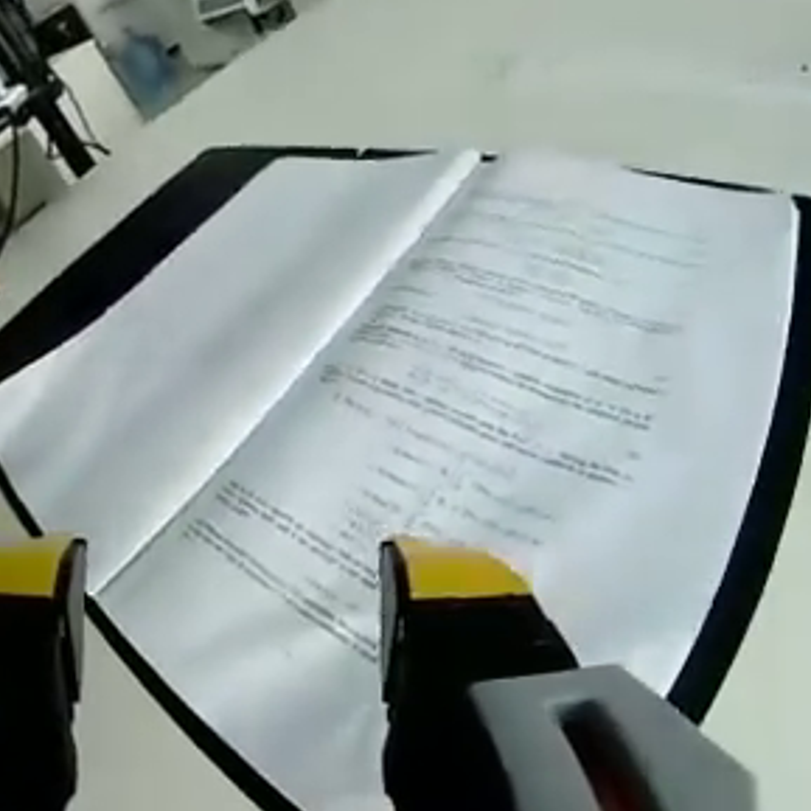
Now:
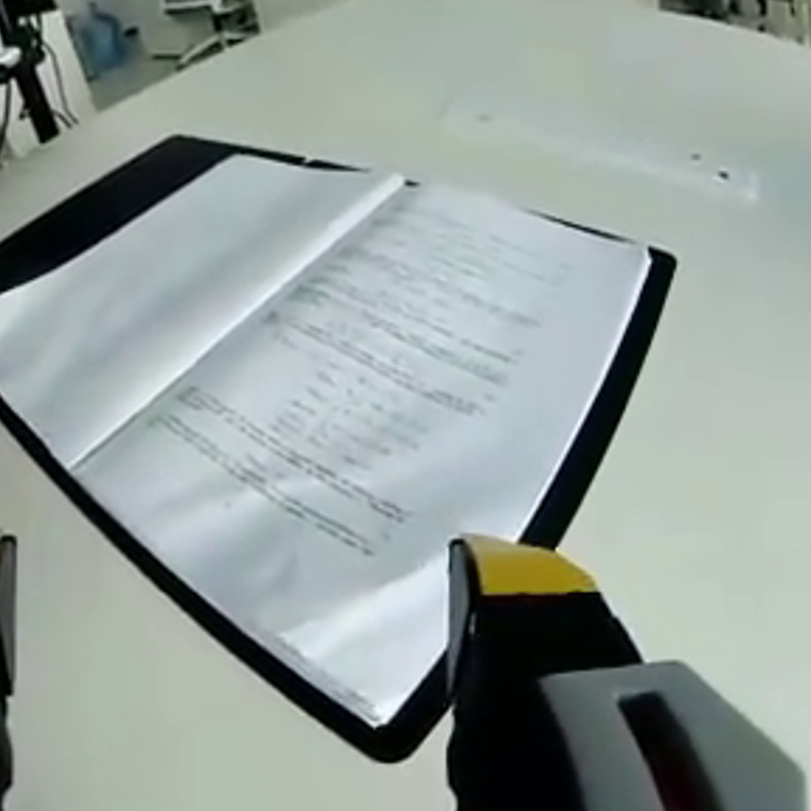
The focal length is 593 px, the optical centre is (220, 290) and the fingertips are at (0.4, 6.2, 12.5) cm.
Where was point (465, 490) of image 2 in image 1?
[617, 604]
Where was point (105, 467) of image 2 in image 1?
[135, 594]
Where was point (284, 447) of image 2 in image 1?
[358, 563]
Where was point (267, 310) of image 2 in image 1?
[325, 362]
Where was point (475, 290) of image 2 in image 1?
[592, 293]
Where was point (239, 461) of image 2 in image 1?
[299, 589]
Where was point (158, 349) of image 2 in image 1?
[194, 426]
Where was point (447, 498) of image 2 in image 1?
[593, 620]
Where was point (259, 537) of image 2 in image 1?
[330, 698]
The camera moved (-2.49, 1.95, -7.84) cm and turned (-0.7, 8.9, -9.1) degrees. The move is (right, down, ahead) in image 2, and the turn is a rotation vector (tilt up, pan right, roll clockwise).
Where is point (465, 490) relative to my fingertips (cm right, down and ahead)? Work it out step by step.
Match in image 1: (617, 604)
Lens distortion: too large to triangulate
Estimated depth ≈ 21.2 cm
Right of the camera ≈ 9.7 cm
Down from the camera ≈ 8.0 cm
Offset = (right, down, depth) - fingertips = (9.7, 8.0, 21.2) - (0.4, 6.2, 12.5) = (9.3, 1.8, 8.7) cm
Between the fingers? no
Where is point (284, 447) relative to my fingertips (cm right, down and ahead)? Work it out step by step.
Match in image 1: (358, 563)
Lens distortion: too large to triangulate
Estimated depth ≈ 25.4 cm
Right of the camera ≈ 2.8 cm
Down from the camera ≈ 6.9 cm
Offset = (right, down, depth) - fingertips = (2.8, 6.9, 25.4) - (0.4, 6.2, 12.5) = (2.4, 0.7, 12.9) cm
Between the fingers? no
